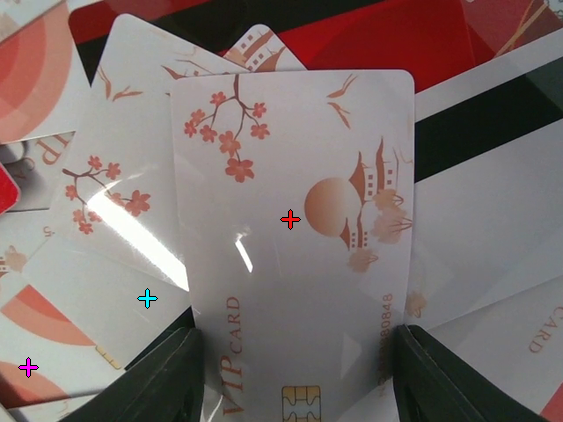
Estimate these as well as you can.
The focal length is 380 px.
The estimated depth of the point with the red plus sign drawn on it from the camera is 8.4 centimeters.
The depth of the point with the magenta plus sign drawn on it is 10.1 centimeters.
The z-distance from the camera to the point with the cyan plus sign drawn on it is 9.5 centimeters.
